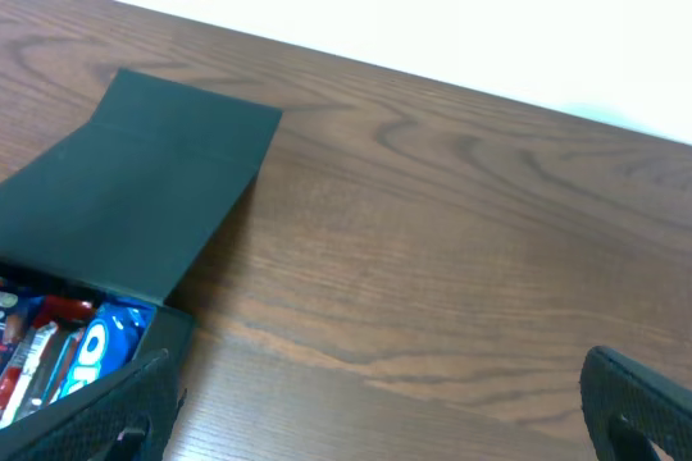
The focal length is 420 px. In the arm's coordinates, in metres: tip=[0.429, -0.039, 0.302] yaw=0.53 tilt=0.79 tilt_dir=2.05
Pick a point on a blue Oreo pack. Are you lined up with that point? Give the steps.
Blue Oreo pack: pixel (113, 333)
Where the gripper would land if lowered vertically: (357, 385)
Gap right in the image: about -0.188 m
Gap up in the image: about 0.035 m
Image right, in the arm's axes = (cos(yaw), sin(yaw)) = (cos(0.53), sin(0.53)) = (0.863, 0.506)
Image up, in the arm's axes = (-sin(yaw), cos(yaw)) = (-0.506, 0.863)
Move = gap right * image right + gap up * image up = -0.188 * (0.863, 0.506) + 0.035 * (-0.506, 0.863) = (-0.180, -0.065) m
Goal = tip + move = (0.429, -0.039) + (-0.180, -0.065) = (0.249, -0.104) m
Distance to move = sqrt((-0.180)^2 + (-0.065)^2) = 0.191 m
Lined up (within 0.02 m)? 0.191 >= 0.02, so no
